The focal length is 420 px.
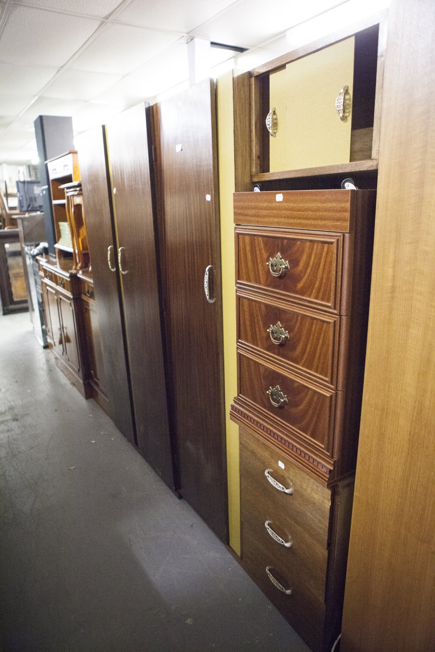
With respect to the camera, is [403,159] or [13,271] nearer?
[403,159]

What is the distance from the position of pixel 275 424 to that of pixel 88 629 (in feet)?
3.36

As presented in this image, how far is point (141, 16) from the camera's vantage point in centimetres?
306

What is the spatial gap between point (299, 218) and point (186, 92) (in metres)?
0.76

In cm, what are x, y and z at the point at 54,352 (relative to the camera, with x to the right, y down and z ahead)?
(-152, 25, 393)

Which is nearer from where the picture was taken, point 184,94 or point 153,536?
point 184,94

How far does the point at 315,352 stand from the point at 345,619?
786 millimetres

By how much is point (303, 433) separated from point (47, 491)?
1658 millimetres

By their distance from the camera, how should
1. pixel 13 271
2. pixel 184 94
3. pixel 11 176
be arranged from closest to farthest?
pixel 184 94
pixel 13 271
pixel 11 176

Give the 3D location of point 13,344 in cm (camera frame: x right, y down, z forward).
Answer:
(-219, 20, 454)

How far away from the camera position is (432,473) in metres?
0.89

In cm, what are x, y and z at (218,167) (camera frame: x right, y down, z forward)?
(0, -52, 139)

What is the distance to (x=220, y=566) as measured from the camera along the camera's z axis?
1717mm

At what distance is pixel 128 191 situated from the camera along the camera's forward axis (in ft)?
6.40

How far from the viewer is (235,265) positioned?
1361 mm

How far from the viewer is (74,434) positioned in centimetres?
277

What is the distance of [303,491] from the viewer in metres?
1.20

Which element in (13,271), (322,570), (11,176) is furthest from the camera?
(11,176)

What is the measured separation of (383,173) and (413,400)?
0.47 meters

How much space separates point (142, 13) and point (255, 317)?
2.89 metres

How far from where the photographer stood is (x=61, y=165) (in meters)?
3.47

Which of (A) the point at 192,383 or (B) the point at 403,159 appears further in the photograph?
(A) the point at 192,383

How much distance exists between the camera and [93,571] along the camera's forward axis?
172 cm
